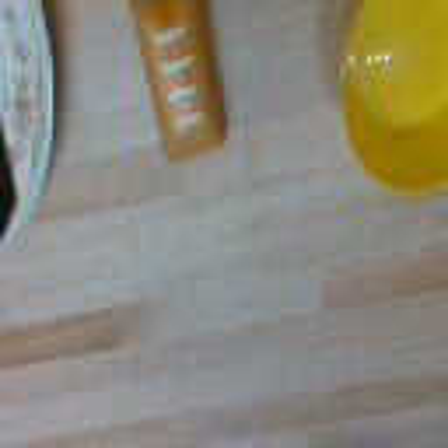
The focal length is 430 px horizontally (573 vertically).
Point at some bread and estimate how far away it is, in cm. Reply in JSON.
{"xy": [180, 75], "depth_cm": 31.4}
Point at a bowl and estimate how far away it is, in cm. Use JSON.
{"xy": [400, 96], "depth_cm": 33.8}
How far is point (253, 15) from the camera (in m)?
0.320
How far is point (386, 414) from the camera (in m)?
0.444
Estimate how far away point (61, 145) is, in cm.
35.6
